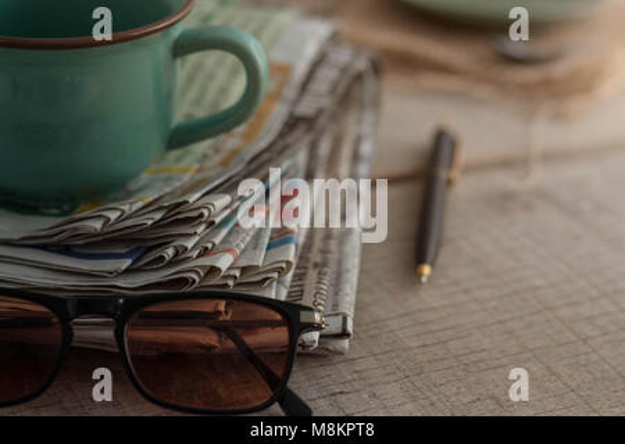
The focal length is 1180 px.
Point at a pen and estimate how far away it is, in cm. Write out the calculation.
Pixel: (435, 201)
Opposite edges: (421, 282), (447, 131)
Span in pixels = √((447 - 421)² + (282 - 131)²) = 153 px
Real span ≈ 9.1 cm
Depth = focal length · real span / span in pixels = 1180 · 9.1 / 153 = 70.2 cm
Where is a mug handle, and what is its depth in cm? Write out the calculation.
Pixel: (250, 93)
Opposite edges: (207, 138), (236, 28)
Span in pixels = √((236 - 207)² + (138 - 28)²) = 114 px
Real span ≈ 5.9 cm
Depth = focal length · real span / span in pixels = 1180 · 5.9 / 114 = 61.1 cm
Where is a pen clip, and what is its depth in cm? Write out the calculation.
Pixel: (456, 167)
Opposite edges: (452, 185), (460, 144)
Span in pixels = √((460 - 452)² + (185 - 144)²) = 42 px
Real span ≈ 2.5 cm
Depth = focal length · real span / span in pixels = 1180 · 2.5 / 42 = 70.2 cm
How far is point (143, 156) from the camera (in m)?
0.621
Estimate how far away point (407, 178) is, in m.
0.732
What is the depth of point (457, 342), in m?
0.597
